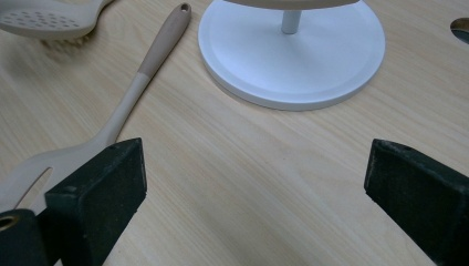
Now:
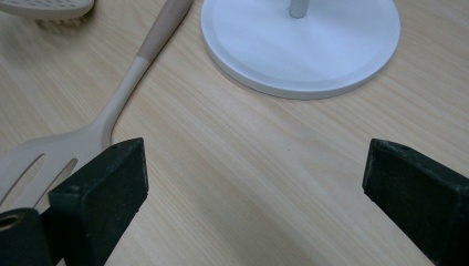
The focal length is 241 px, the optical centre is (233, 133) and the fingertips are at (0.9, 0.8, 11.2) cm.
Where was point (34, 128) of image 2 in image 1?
[40, 142]
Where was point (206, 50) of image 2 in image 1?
[203, 65]
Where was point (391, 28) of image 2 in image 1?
[376, 42]
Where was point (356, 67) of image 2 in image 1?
[345, 79]
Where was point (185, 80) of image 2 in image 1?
[184, 94]
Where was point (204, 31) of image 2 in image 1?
[201, 48]
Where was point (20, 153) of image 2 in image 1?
[28, 167]
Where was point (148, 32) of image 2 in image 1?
[149, 49]
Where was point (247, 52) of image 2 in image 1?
[242, 67]
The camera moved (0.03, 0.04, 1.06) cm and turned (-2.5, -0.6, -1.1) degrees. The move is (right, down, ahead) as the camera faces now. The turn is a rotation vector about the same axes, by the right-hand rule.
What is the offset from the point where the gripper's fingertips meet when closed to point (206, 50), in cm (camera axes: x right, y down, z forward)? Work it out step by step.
Match in image 1: (203, 65)
Lens distortion: small
With the camera's turn undone = (203, 65) rotated by (2.5, 0.6, 1.1) degrees = (207, 53)
Parallax in y = 53 - 50 = 3 px, too small to triangulate
Depth by eye ≈ 25.5 cm
Right of the camera = (x - centre x) · depth / focal length = (206 - 233) · 25.5 / 241 = -2.9 cm
Down from the camera = (y - centre y) · depth / focal length = (50 - 133) · 25.5 / 241 = -8.8 cm
From the fingertips = (right, down, depth) - fingertips = (-2.9, -8.8, 25.5) - (0.9, 0.8, 11.2) = (-3.8, -9.6, 14.3) cm
Between the fingers? no
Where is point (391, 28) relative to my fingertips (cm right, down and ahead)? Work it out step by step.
Match in image 1: (376, 42)
Lens distortion: small
With the camera's turn undone = (376, 42) rotated by (2.5, 0.6, 1.1) degrees = (384, 32)
Parallax in x = 384 - 391 = -7 px, too small to triangulate
Depth by eye ≈ 24.1 cm
Right of the camera ≈ 16.0 cm
Down from the camera ≈ -10.7 cm
From the fingertips = (right, down, depth) - fingertips = (16.0, -10.7, 24.1) - (0.9, 0.8, 11.2) = (15.1, -11.5, 12.9) cm
Between the fingers? no
